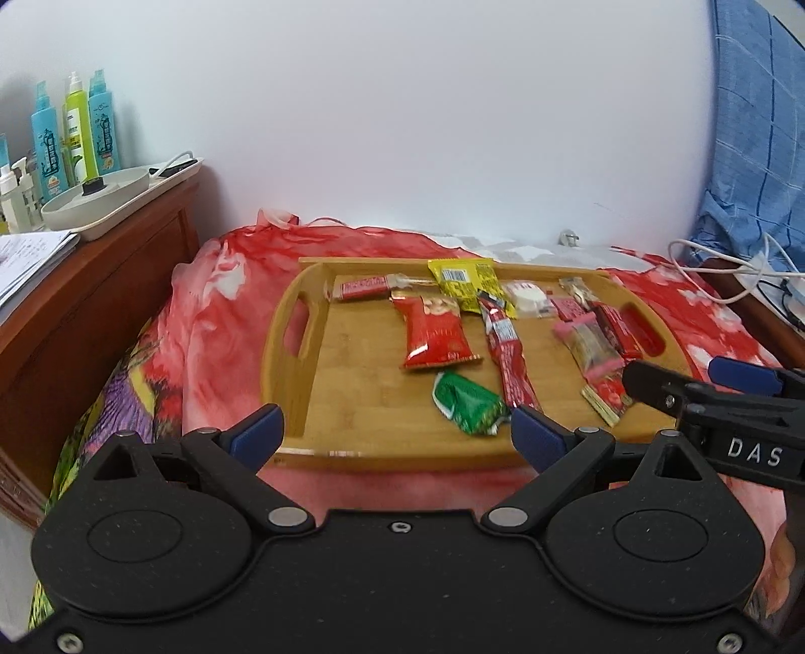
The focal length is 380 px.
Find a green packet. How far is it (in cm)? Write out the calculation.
Position in the image: (465, 403)
Opposite edges: (457, 425), (478, 385)
Size in pixels = √((478 − 457)² + (425 − 385)²) = 45 px
Real size ≈ 3.1 cm
Distance from the camera = focal length × real size ÷ size in pixels = 380 × 3.1 ÷ 45 = 26.2 cm
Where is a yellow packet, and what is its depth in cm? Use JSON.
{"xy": [459, 277], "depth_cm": 38.2}
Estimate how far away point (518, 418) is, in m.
0.135
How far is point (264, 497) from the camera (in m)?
0.064
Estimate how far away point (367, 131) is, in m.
0.534
